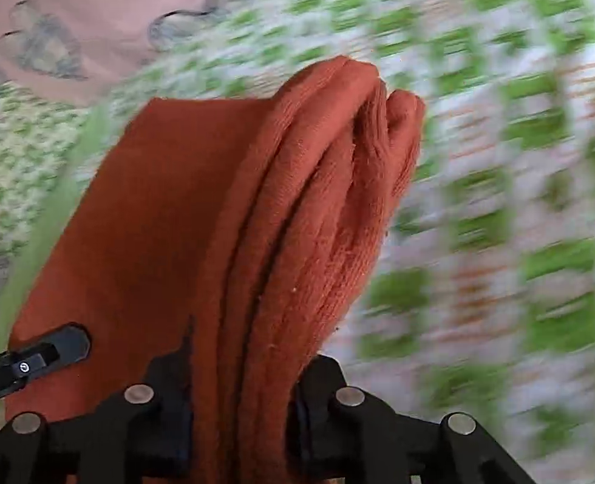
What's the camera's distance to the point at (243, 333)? 0.092m, roughly.
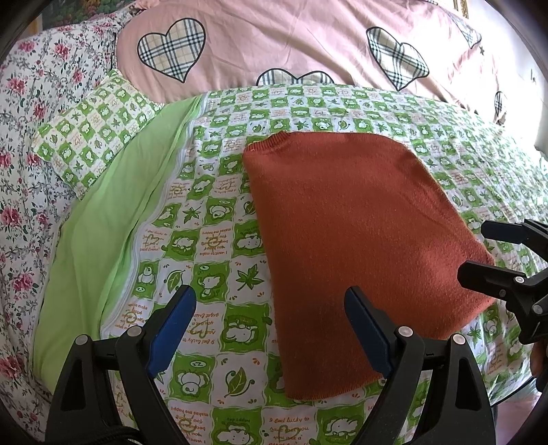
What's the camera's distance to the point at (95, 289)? 0.184m, roughly.
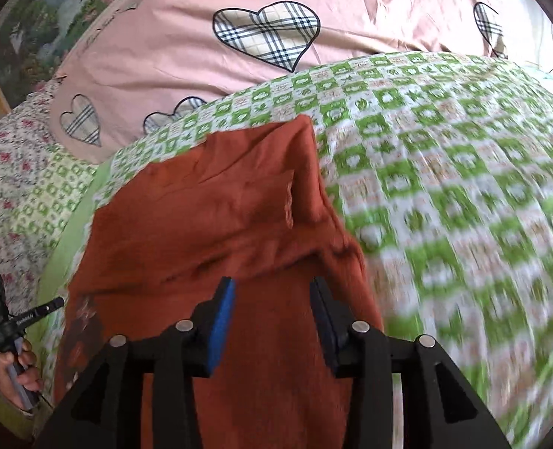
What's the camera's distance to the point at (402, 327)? 0.118m, roughly.
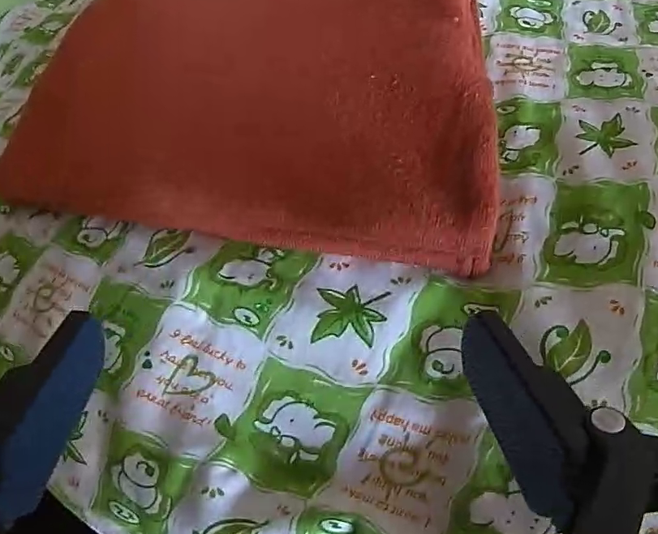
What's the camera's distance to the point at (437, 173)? 0.163m, roughly.
